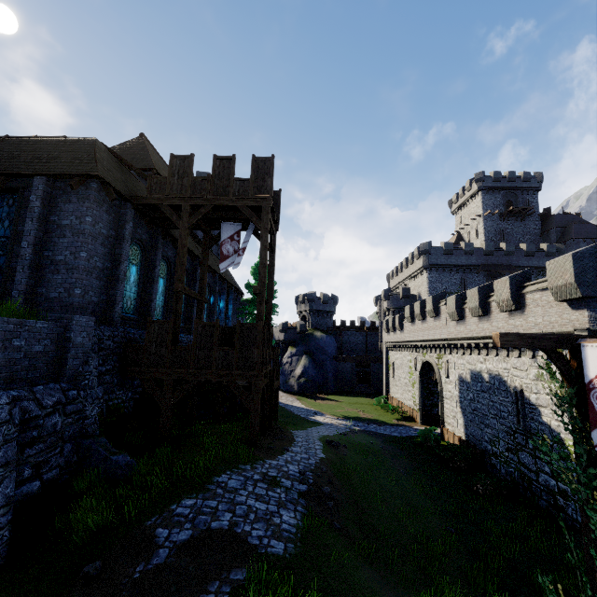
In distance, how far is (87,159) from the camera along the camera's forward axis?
1291 centimetres

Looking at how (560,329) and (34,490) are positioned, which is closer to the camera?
(34,490)

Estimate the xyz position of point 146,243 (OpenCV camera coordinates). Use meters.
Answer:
(-8.41, -3.03, 16.56)

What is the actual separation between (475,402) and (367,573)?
17.0 m

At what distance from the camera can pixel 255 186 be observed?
1422cm

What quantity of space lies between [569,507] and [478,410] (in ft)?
24.3

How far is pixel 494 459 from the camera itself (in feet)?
60.6

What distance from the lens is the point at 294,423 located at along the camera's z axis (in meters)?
27.7

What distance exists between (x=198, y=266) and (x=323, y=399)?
27851mm

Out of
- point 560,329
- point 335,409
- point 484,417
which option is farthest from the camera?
point 335,409

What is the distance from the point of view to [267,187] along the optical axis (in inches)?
559

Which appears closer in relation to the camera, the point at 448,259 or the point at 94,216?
the point at 94,216

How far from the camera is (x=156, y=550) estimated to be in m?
6.66

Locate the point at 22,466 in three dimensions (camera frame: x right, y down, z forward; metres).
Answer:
(-7.11, 4.34, 7.70)

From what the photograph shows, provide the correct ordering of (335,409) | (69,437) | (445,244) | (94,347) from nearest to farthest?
(69,437) → (94,347) → (335,409) → (445,244)

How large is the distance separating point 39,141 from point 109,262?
7.09 metres

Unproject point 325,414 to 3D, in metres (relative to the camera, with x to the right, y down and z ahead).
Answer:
(2.96, 12.92, 33.22)

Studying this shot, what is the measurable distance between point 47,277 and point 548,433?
2343 centimetres

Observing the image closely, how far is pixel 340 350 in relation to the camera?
5862 centimetres

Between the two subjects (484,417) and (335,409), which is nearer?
(484,417)

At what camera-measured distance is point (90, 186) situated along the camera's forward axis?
12.4 m

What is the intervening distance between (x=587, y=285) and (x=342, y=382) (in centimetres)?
4189

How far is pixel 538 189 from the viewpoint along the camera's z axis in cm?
5247
